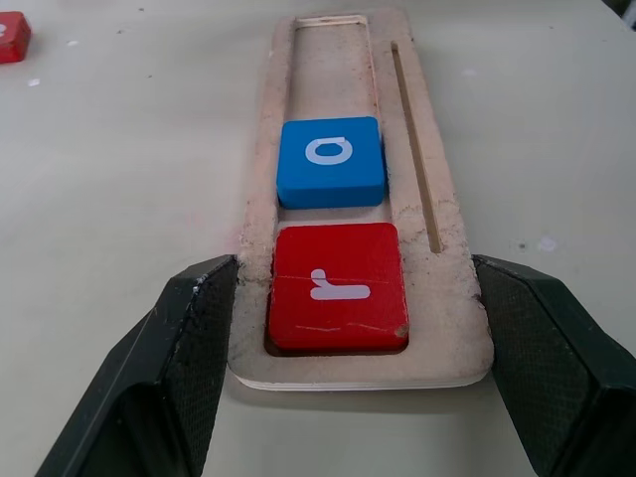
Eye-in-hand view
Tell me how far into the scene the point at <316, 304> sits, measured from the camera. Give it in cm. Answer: 9.0 centimetres
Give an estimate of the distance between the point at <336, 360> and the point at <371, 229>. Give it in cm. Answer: 3.4 centimetres
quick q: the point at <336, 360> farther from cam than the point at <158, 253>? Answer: nope
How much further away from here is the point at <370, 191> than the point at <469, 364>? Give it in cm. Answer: 3.0 centimetres
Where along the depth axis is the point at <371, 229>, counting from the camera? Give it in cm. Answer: 10.1 centimetres
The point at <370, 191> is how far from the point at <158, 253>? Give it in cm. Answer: 6.2 centimetres
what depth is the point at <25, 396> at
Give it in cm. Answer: 8.6 centimetres
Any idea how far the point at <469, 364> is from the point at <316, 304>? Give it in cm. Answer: 3.5 centimetres
